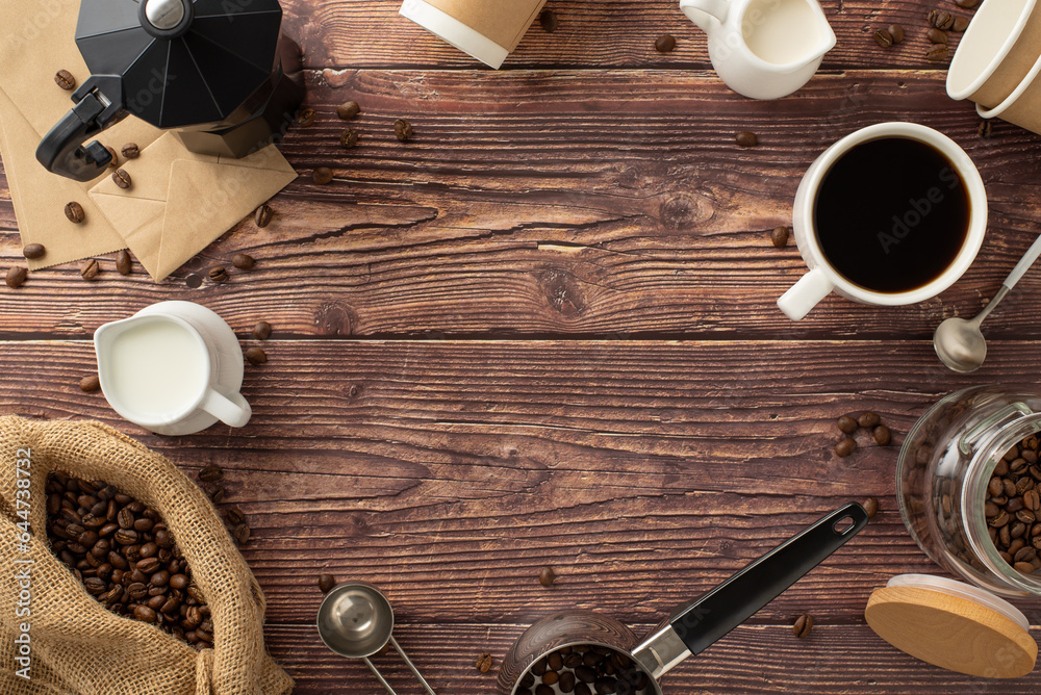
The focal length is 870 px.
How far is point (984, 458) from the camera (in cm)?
36.9
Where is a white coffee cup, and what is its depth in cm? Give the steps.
Location: (821, 264)
Opposite edges: (778, 300), (971, 160)
Apparent span = √((971 − 778)² + (300 − 160)²) = 238 px
Physical span ≈ 10.3 cm
Depth = focal length × physical span ÷ apparent span = 870 × 10.3 ÷ 238 = 37.7 cm
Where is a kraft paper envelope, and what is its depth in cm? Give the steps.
Location: (186, 200)
Opposite edges: (111, 223), (290, 166)
Apparent span = √((290 − 111)² + (223 − 166)²) = 188 px
Physical span ≈ 9.1 cm
Depth = focal length × physical span ÷ apparent span = 870 × 9.1 ÷ 188 = 42.1 cm
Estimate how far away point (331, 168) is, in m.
0.425
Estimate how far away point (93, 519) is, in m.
0.408
